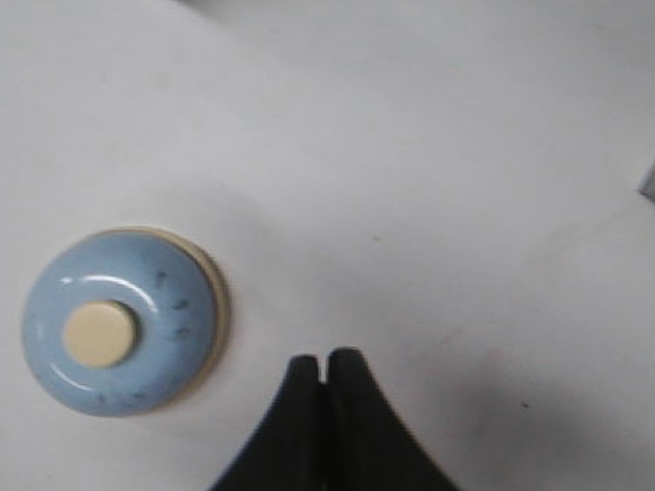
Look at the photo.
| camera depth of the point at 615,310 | 249 mm. |
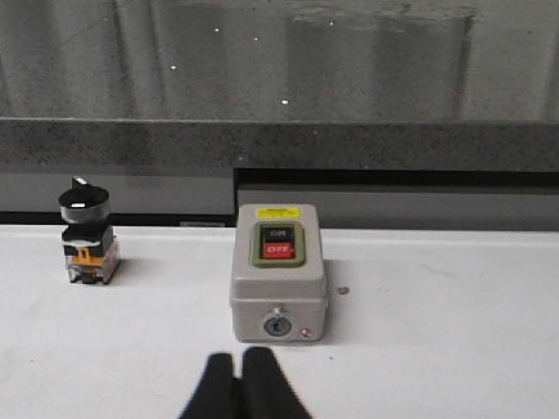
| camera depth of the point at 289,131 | 480 mm. |
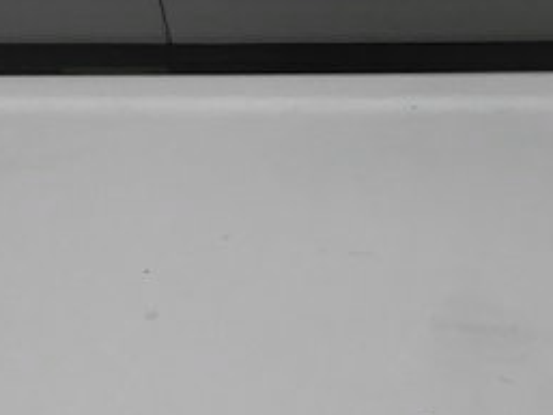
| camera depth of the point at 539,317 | 393 mm. |
